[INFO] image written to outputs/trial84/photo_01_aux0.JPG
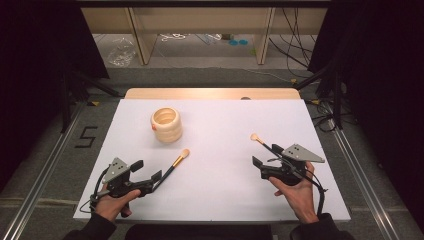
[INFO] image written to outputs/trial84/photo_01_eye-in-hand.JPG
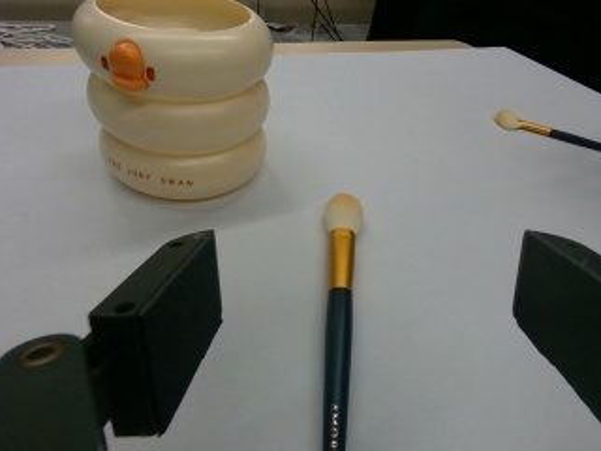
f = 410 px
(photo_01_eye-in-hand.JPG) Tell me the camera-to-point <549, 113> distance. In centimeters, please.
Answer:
44.7
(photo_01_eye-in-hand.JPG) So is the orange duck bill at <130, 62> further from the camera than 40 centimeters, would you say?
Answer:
No
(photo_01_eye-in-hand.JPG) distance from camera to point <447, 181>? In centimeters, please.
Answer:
31.6
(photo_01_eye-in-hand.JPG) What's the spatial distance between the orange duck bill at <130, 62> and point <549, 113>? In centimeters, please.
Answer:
44.9
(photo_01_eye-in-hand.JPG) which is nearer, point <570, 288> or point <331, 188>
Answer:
point <570, 288>
